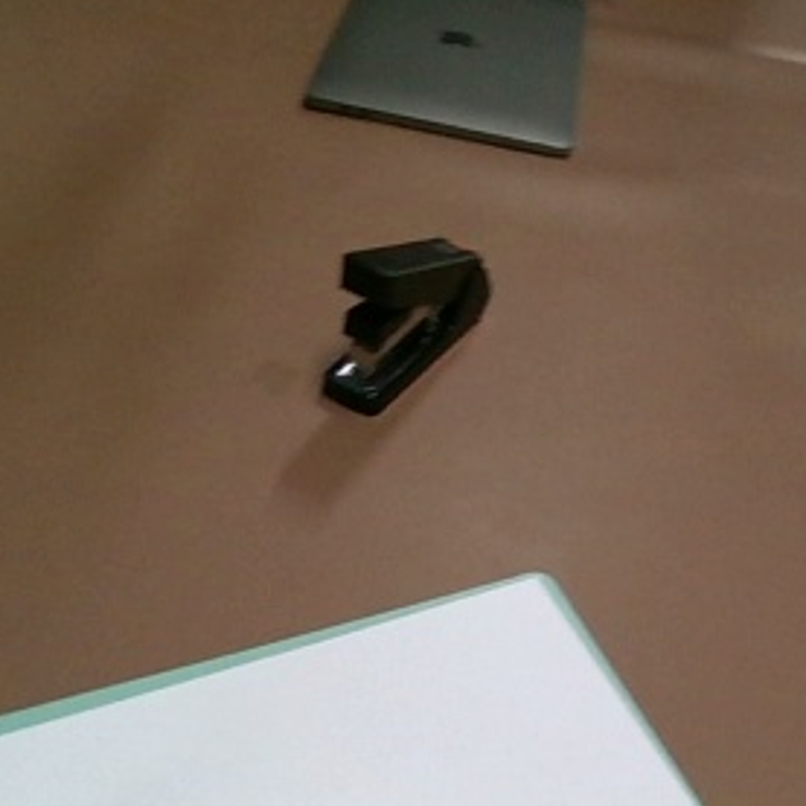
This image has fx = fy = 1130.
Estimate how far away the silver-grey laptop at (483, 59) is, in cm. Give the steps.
Actual span ≈ 20.7 cm
Endpoints: (336, 31), (576, 78)
Apparent span = √((576 - 336)² + (78 - 31)²) = 245 px
Depth = focal length × actual span / apparent span = 1130 × 20.7 / 245 = 95.5 cm
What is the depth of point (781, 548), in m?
0.62
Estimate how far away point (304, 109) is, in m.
0.87
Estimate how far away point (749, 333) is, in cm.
76.1
